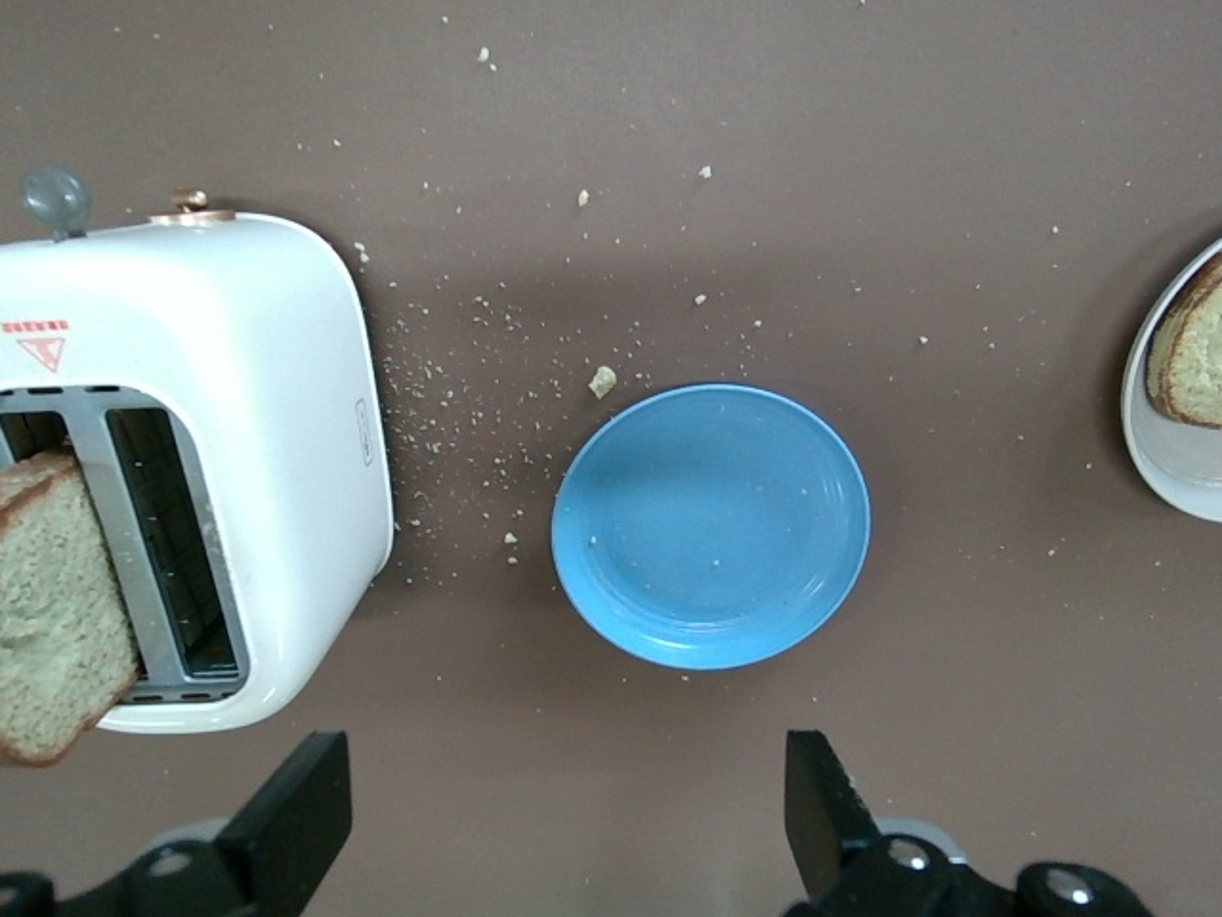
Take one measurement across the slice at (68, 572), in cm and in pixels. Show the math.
Physical size ≈ 11.8 cm
Edges: (68, 455), (68, 747)
Apparent size = 747 − 455 = 292 px
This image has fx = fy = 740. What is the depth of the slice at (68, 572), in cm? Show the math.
Depth = focal length × physical size ÷ apparent size = 740 × 11.8 ÷ 292 = 29.9 cm
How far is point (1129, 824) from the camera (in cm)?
58.9
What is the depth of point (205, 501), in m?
0.30
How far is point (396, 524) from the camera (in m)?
0.48
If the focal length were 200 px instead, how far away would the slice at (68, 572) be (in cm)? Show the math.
Depth = focal length × physical size ÷ apparent size = 200 × 11.8 ÷ 292 = 8.1 cm
